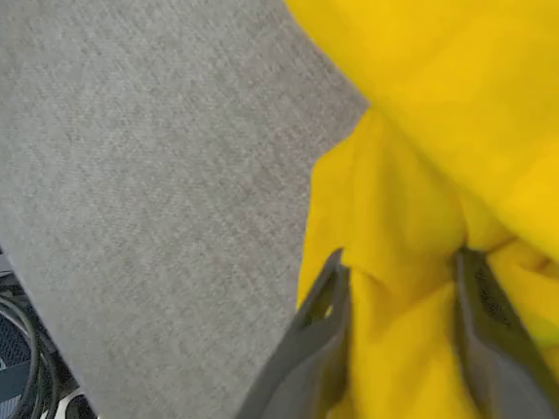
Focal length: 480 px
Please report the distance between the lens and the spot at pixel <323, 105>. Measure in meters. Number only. 0.125
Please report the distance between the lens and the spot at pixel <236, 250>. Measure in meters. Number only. 0.142
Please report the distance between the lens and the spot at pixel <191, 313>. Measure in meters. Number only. 0.151
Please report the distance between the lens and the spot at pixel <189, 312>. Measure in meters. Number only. 0.152
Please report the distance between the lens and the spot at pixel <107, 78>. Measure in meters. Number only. 0.158
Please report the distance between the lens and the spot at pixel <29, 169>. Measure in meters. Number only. 0.180
